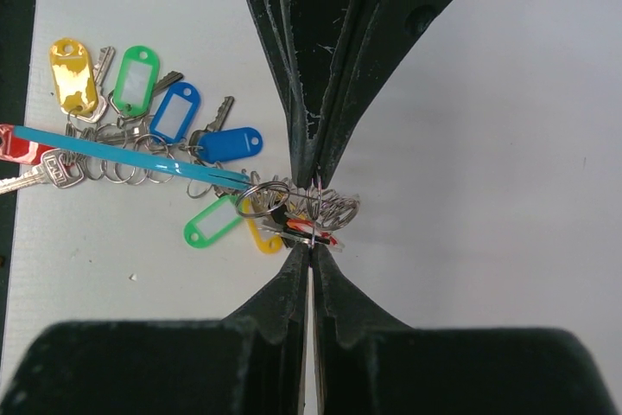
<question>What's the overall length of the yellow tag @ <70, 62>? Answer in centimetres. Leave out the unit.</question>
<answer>5.0</answer>
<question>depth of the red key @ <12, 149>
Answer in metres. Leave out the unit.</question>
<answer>0.224</answer>
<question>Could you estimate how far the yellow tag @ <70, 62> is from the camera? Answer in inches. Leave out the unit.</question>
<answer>9.4</answer>
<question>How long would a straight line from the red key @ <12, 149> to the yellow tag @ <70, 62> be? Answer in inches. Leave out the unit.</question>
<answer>2.6</answer>
